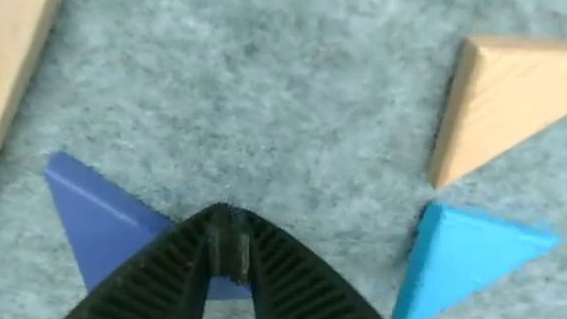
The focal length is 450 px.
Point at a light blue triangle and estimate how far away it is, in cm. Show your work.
Position in the image: (466, 249)
Edge pixels: (434, 204), (481, 288)
Size in pixels = sqrt((481 - 434)^2 + (288 - 204)^2) = 96 px
Real size: about 2.5 cm
Depth = focal length * real size / size in pixels = 450 * 2.5 / 96 = 11.7 cm
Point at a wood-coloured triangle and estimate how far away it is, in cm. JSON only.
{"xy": [508, 93], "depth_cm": 8.7}
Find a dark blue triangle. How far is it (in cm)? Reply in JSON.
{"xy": [108, 225], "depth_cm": 11.1}
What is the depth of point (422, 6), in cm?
8.8
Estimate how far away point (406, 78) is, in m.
0.096
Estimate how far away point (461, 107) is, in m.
0.090
